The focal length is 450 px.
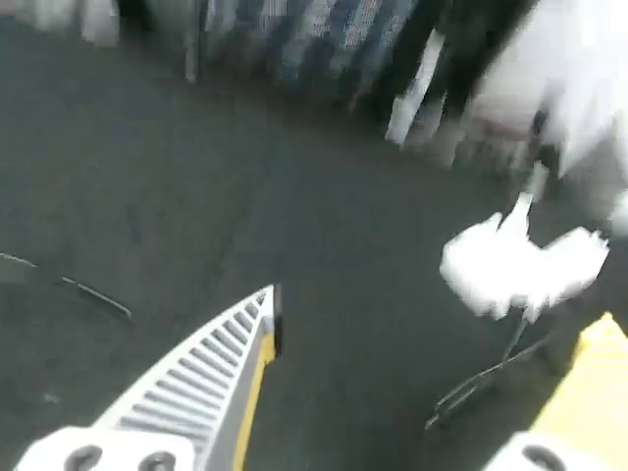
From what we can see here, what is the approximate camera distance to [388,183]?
39.8cm

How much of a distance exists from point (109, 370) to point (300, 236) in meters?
0.16

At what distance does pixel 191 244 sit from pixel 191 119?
13.2 cm

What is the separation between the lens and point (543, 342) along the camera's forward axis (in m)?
0.34

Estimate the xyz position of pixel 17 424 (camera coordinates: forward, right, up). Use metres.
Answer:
(0.227, -0.146, -0.099)

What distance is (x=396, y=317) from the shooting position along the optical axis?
1.041ft

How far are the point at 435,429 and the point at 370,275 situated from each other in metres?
0.11

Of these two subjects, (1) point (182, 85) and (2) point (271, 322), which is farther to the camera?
(1) point (182, 85)

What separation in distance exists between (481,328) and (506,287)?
0.162 ft

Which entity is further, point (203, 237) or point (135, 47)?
point (135, 47)

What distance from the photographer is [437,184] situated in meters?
0.41

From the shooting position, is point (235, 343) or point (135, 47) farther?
point (135, 47)

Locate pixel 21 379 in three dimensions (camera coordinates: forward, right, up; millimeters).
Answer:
(240, -151, -80)

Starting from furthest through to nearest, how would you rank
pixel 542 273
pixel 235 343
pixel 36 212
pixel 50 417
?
pixel 542 273 → pixel 36 212 → pixel 50 417 → pixel 235 343

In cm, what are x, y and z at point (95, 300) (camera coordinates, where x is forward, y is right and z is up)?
(27.4, -12.7, -4.3)

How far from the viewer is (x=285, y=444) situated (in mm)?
251

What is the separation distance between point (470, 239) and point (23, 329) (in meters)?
0.33

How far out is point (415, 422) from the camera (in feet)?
0.91

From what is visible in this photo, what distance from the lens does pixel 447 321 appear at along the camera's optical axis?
12.81 inches

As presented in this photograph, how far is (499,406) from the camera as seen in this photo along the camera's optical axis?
11.65 inches

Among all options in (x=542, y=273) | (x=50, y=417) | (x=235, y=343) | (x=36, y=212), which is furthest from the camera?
(x=542, y=273)

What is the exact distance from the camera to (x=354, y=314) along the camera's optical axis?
310 mm

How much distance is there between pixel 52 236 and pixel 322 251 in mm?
183
